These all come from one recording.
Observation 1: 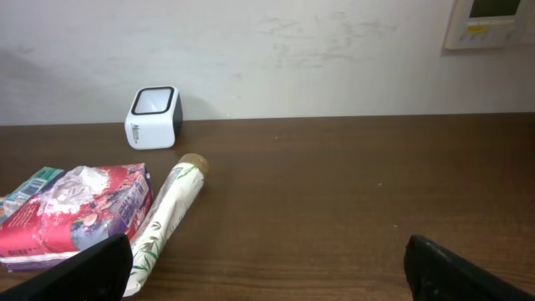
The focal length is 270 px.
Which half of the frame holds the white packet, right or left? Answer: left
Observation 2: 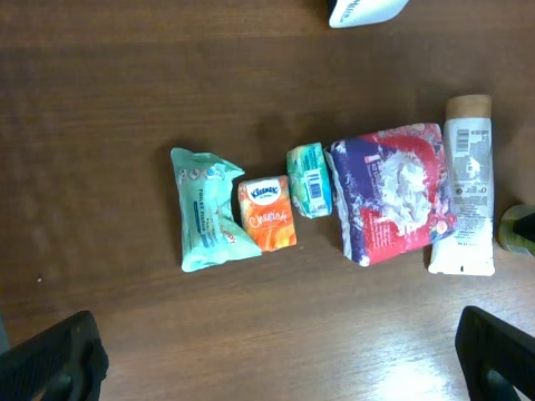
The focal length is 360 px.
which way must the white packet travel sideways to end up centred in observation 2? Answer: left
